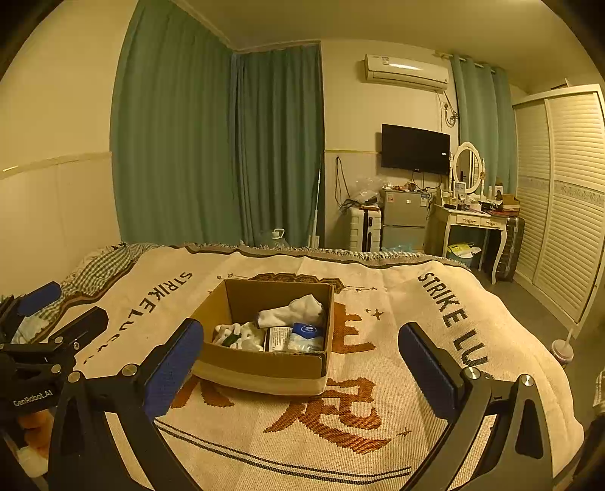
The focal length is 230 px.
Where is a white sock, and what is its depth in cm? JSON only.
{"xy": [293, 311], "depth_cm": 40.5}
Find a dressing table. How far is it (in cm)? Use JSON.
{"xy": [473, 223], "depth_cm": 167.3}
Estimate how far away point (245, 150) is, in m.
2.249
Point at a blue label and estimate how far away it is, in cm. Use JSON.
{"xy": [308, 334], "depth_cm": 35.1}
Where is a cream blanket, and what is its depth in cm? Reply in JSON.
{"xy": [378, 396], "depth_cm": 29.8}
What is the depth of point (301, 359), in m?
0.269
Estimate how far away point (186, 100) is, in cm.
129.8
